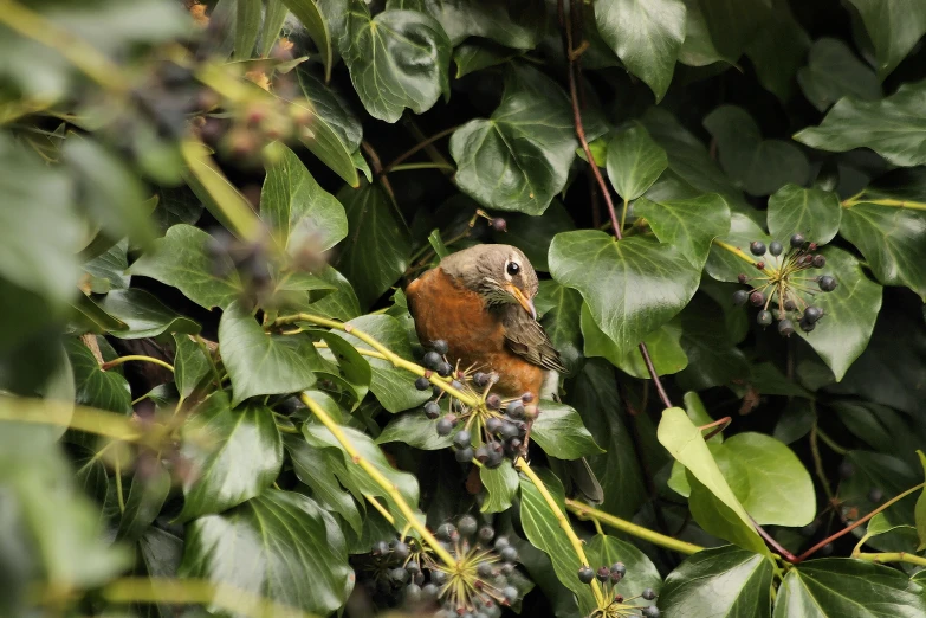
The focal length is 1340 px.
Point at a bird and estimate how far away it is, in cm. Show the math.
Location: (493, 327)
Edges: (446, 256), (602, 500)
Span in the image = √((602 − 446)² + (500 − 256)²) = 290 px
Physical span ≈ 19.7 cm
Depth = focal length × physical span ÷ span in the image = 1340 × 19.7 ÷ 290 = 91.0 cm
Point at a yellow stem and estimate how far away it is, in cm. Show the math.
Location: (379, 480)
Edges: (303, 393), (455, 567)
Span in the image = √((455 − 303)² + (567 − 393)²) = 231 px
Physical span ≈ 10.5 cm
Depth = focal length × physical span ÷ span in the image = 1340 × 10.5 ÷ 231 = 60.9 cm
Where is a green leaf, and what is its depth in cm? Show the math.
Location: (278, 549)
Edges: (187, 535), (350, 568)
Span in the image = √((350 − 187)² + (568 − 535)²) = 166 px
Physical span ≈ 7.9 cm
Depth = focal length × physical span ÷ span in the image = 1340 × 7.9 ÷ 166 = 63.8 cm
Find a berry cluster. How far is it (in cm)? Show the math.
Location: (445, 580)
Edges: (361, 574), (513, 571)
Span in the image = √((513 − 361)² + (574 − 571)²) = 152 px
Physical span ≈ 7.6 cm
Depth = focal length × physical span ÷ span in the image = 1340 × 7.6 ÷ 152 = 67.0 cm
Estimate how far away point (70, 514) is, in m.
0.402
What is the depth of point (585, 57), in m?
0.950
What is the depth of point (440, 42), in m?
0.872
